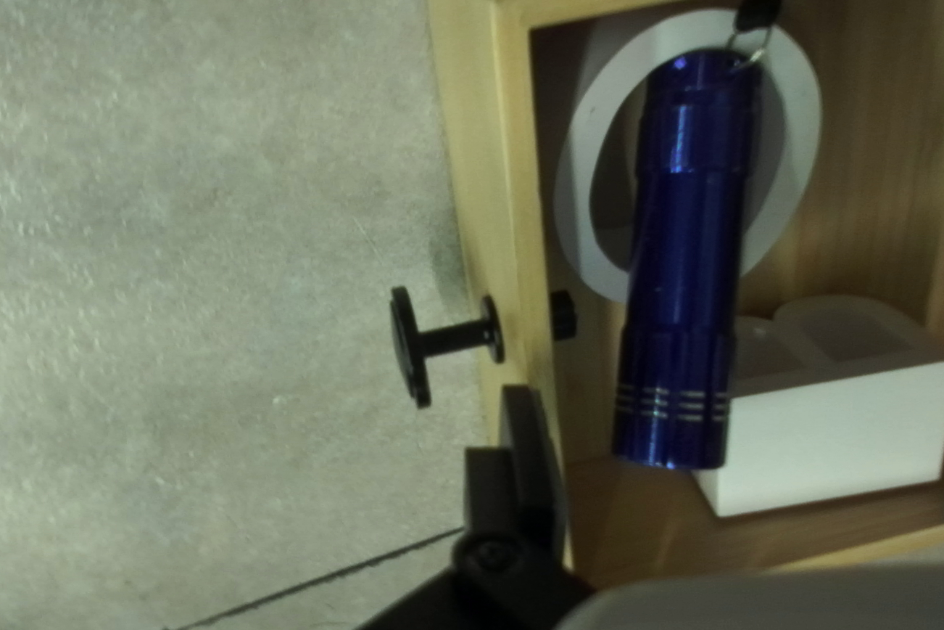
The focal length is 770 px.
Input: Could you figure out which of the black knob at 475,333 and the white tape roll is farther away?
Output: black knob
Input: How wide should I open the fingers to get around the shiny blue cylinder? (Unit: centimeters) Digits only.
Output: 2.3
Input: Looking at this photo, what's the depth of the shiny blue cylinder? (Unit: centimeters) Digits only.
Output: 15.8
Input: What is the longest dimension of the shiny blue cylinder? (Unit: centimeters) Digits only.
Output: 8.7
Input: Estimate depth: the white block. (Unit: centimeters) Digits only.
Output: 20.4
